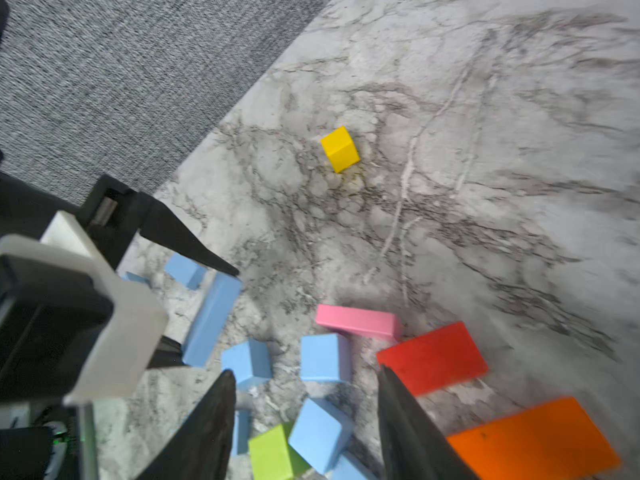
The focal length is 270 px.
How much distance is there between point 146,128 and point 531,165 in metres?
0.581

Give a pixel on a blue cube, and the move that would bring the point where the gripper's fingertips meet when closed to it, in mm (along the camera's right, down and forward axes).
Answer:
(319, 432), offset (3, 72, 87)

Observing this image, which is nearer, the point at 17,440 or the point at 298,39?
the point at 17,440

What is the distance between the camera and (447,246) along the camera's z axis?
0.233 metres

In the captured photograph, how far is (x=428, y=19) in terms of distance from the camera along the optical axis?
0.371 meters

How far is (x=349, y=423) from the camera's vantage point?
0.641 ft

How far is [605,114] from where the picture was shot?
227mm

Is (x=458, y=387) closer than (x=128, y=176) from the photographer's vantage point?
Yes

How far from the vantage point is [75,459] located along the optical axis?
286 mm

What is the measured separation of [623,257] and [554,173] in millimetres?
72

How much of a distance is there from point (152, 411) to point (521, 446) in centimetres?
32.4

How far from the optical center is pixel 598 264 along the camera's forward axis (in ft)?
0.618

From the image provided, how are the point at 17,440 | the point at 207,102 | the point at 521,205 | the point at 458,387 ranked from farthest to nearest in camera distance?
the point at 207,102 → the point at 17,440 → the point at 521,205 → the point at 458,387

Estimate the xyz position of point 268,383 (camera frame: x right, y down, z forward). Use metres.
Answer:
(-0.048, 0.122, 0.246)

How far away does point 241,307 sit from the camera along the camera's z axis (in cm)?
29.6

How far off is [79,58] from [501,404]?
2.086 ft

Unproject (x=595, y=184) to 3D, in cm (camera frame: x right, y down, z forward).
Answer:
(20.3, -3.9, 20.9)

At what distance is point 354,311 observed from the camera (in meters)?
0.210
